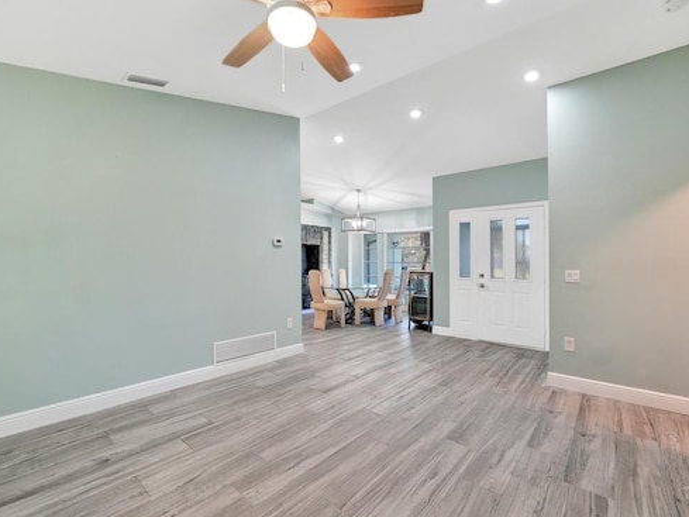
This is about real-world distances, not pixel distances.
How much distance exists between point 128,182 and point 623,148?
448 centimetres

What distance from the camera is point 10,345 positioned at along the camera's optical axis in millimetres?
2544

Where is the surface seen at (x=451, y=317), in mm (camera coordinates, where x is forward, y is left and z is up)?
(5492, -1860, -1031)

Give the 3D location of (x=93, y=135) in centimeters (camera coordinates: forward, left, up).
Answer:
(291, 219, 107)

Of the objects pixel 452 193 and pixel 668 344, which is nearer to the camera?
pixel 668 344

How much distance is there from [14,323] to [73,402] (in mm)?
776

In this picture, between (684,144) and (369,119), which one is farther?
(369,119)

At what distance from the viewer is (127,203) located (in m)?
3.06

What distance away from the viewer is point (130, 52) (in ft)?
8.60

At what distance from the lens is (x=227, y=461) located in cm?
206

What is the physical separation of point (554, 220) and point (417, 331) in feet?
10.8

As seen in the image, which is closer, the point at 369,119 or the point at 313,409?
the point at 313,409

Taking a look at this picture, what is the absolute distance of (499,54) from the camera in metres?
2.82

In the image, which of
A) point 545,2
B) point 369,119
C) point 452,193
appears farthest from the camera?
point 452,193

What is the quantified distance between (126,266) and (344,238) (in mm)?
6868

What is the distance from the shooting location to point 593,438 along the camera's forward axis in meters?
2.21

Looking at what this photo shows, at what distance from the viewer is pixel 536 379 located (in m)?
3.37

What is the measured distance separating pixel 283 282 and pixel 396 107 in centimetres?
252

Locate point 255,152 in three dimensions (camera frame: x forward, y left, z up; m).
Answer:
(3.89, 1.04, 1.25)

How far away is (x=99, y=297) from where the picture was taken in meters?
2.90

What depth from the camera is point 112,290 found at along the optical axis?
2965 mm

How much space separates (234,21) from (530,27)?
7.23 feet

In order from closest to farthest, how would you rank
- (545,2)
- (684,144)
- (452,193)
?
(545,2) → (684,144) → (452,193)
